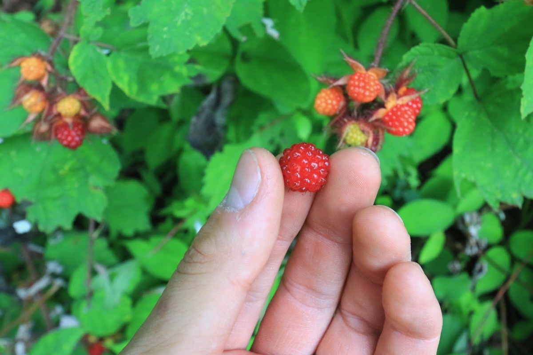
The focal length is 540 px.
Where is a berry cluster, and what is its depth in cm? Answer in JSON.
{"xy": [368, 106], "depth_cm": 18.1}
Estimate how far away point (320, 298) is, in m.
0.194
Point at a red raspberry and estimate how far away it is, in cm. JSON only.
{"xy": [304, 167], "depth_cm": 16.6}
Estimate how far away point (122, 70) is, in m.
0.194
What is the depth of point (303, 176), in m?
0.167
